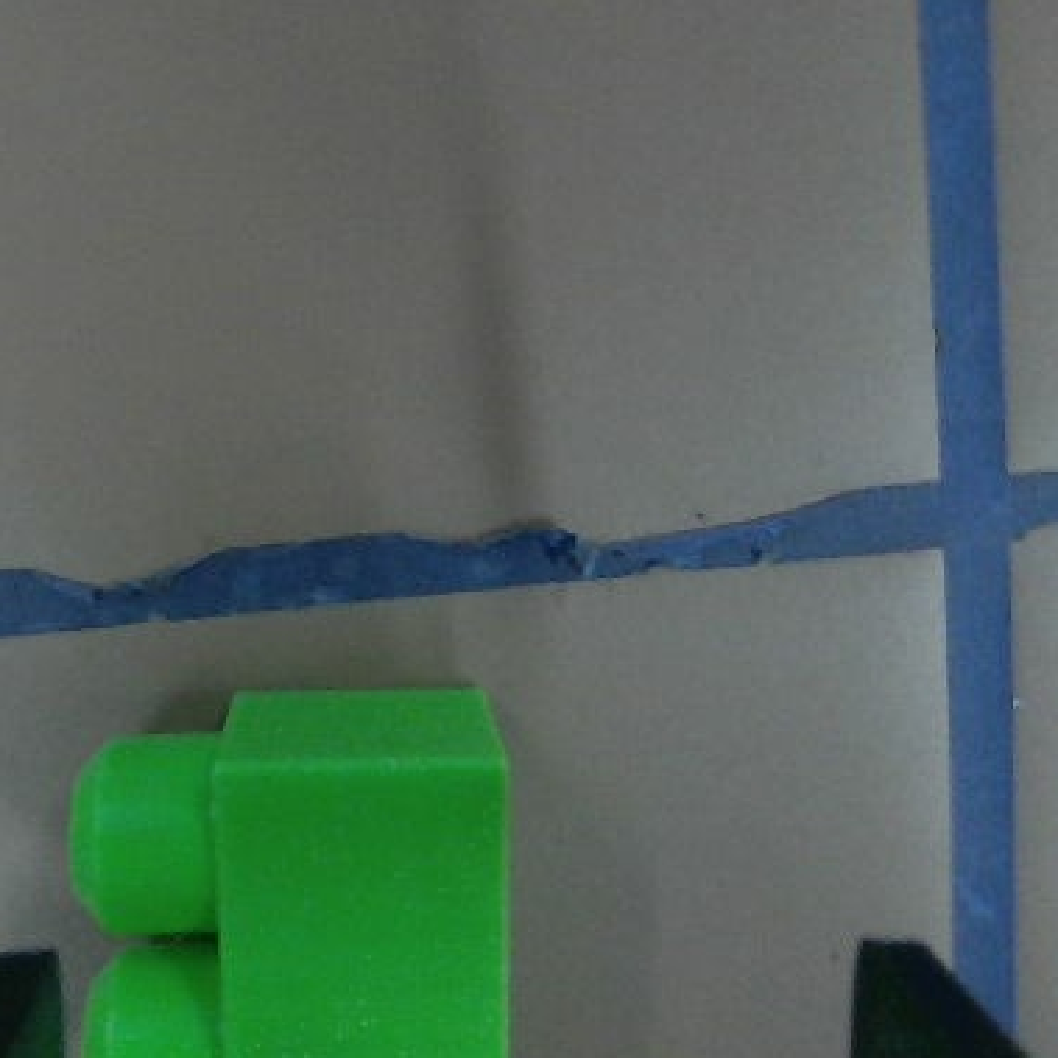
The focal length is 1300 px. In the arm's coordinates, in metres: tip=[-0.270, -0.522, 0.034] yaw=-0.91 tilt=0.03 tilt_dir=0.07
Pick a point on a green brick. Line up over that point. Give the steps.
Green brick: at (341, 928)
Spot straight below the gripper: (445, 950)
Error right in the picture ~ -0.013 m
Error up in the picture ~ 0.004 m
Picture right, in the arm's axes = (cos(yaw), sin(yaw)) = (cos(-0.91), sin(-0.91)) = (0.614, -0.790)
Picture up, in the arm's axes = (-sin(yaw), cos(yaw)) = (0.790, 0.614)
Move = error right * picture right + error up * picture up = -0.013 * (0.614, -0.790) + 0.004 * (0.790, 0.614) = (-0.005, 0.013) m
Goal = tip + move = (-0.270, -0.522) + (-0.005, 0.013) = (-0.275, -0.509) m
Distance to move = sqrt((-0.005)**2 + 0.013**2) = 0.014 m
Lined up before moving (within 0.02 m)? 0.014 < 0.02, so yes
